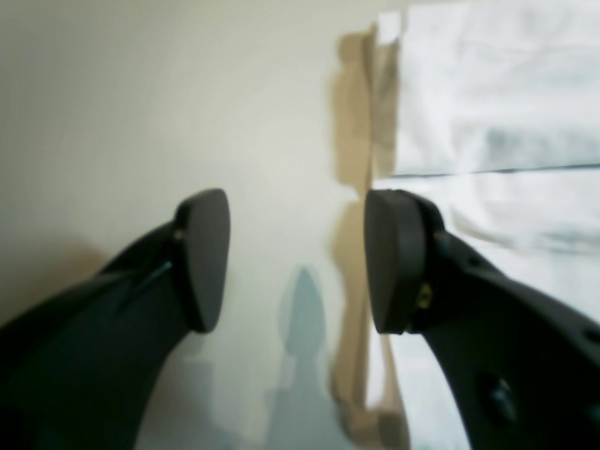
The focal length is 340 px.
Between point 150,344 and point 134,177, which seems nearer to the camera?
point 150,344

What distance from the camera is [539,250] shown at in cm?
17.8

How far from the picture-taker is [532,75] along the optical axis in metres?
0.189

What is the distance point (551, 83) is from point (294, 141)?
14.9cm

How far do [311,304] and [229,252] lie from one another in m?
0.059

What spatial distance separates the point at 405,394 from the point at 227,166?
16.8 centimetres

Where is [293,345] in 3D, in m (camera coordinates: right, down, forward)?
(-0.004, 0.069, 0.195)

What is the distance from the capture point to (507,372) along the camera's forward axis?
0.064m

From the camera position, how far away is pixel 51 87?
0.240 meters

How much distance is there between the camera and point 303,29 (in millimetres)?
221

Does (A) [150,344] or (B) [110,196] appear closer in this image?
(A) [150,344]

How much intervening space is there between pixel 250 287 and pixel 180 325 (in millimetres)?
113

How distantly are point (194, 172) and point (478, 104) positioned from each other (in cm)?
17.5

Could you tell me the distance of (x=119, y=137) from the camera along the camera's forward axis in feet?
0.756

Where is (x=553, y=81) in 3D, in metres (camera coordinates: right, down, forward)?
(0.142, -0.080, 0.187)

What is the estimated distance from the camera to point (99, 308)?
64 millimetres

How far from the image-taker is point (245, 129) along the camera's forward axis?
8.63 inches

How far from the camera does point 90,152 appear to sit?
23.1cm

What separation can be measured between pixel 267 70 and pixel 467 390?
0.209m

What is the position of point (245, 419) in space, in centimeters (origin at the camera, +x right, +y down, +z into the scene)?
(-3.2, 11.3, 19.5)
